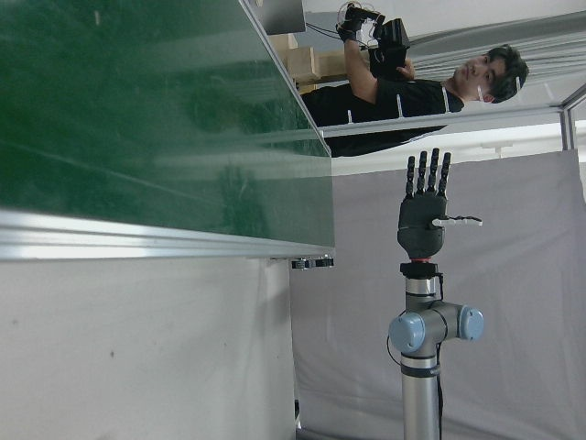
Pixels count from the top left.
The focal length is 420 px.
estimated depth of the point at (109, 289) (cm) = 52
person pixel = (411, 83)
